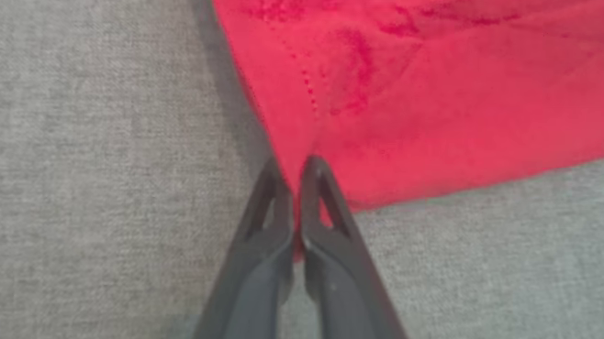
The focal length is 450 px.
Can you tell how far pixel (117, 267) is from the camera in mm? Return JSON.
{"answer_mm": 116}
Need depth of pixel (376, 218) from the camera. I need it in mm. Return JSON.
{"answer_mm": 132}
How far is pixel (257, 107) from me, looking through this camera in mm? Return JSON.
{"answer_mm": 119}
distance from camera to pixel (505, 325) in mm? Return JSON.
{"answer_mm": 134}
